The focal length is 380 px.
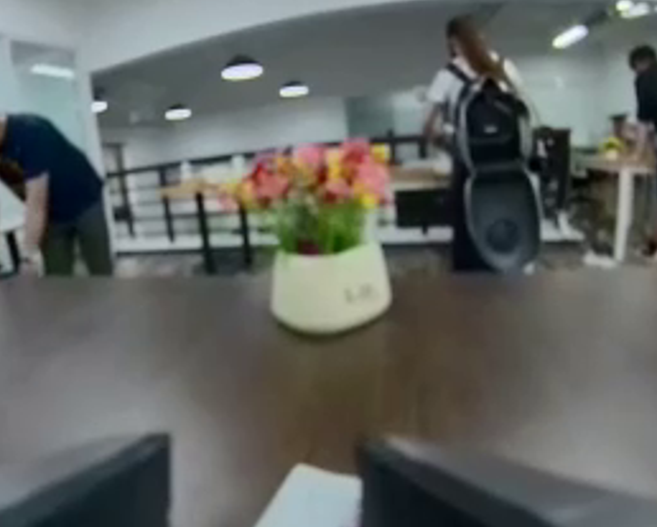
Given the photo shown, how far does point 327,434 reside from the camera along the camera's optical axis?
0.815 feet

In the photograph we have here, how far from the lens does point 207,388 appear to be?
0.303m

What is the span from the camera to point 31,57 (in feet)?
8.268

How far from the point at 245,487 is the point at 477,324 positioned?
0.918 feet

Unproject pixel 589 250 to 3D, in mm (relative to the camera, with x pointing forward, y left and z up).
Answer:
(2890, -2109, 90)

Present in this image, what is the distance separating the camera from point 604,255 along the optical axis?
106.52 inches

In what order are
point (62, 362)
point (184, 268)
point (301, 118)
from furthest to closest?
point (301, 118) → point (184, 268) → point (62, 362)

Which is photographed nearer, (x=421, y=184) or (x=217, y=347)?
(x=217, y=347)

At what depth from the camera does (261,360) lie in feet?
1.141

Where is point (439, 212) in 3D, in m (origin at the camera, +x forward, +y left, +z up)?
(3.713, -1.078, 0.487)

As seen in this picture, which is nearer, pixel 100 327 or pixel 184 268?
pixel 100 327

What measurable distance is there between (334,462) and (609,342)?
27.9cm

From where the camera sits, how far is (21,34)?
92.97 inches

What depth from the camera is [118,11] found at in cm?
305.5

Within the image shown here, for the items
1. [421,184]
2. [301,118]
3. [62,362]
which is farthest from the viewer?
[301,118]

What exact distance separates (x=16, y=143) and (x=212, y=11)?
7.968 ft

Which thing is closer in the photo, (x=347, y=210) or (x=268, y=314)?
(x=347, y=210)

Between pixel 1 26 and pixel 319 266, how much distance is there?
3755mm

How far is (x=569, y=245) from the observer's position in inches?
123.11

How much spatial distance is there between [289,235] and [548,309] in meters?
0.296

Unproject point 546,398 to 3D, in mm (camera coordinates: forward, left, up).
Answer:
(264, -162, -98)

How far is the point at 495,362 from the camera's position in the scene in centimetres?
31.7

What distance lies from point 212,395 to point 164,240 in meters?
4.053
